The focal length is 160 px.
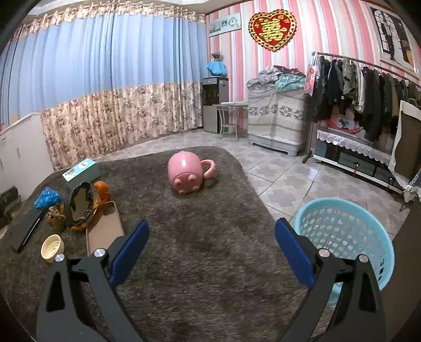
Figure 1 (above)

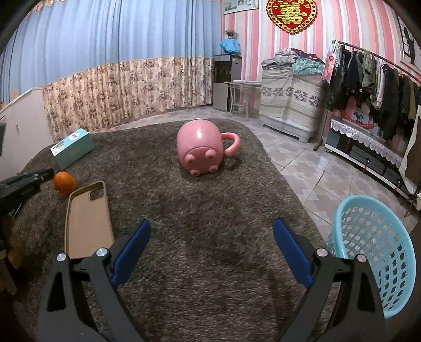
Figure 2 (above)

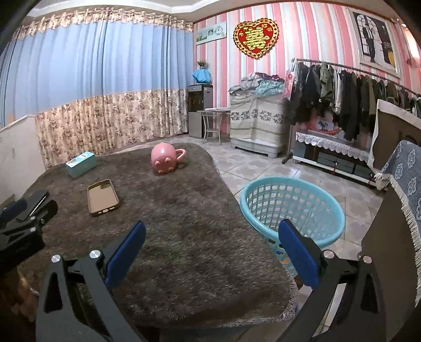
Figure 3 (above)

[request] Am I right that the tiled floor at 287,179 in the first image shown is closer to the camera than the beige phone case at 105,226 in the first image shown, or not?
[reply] No
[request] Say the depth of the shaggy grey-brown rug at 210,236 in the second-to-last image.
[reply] 0.164 m
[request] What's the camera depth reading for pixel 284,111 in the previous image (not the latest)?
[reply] 1.691 m
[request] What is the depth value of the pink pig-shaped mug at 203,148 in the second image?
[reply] 0.227 m
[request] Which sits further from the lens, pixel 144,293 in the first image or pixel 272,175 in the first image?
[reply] Pixel 272,175 in the first image
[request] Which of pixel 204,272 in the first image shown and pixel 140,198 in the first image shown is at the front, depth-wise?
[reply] Pixel 204,272 in the first image shown
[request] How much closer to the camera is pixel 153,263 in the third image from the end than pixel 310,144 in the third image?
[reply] 1.490 m
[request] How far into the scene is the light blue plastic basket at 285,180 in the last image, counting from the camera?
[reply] 0.416 m
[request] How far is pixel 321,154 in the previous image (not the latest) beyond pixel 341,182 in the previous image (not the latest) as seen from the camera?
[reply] 0.402 m
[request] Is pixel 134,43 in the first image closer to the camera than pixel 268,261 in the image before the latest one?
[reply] No
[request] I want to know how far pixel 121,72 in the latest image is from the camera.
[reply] 1.894 m
